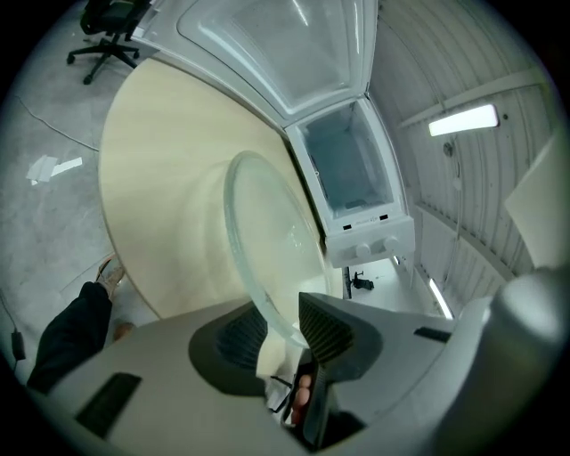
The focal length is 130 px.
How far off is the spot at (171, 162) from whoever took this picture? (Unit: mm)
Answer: 80 millimeters
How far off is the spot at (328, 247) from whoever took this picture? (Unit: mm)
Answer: 369 millimeters
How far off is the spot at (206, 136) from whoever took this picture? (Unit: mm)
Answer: 115 millimeters
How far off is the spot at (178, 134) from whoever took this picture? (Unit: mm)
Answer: 86 millimeters
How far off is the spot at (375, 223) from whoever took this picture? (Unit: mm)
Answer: 320 millimeters
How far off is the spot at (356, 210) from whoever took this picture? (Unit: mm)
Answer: 360 millimeters
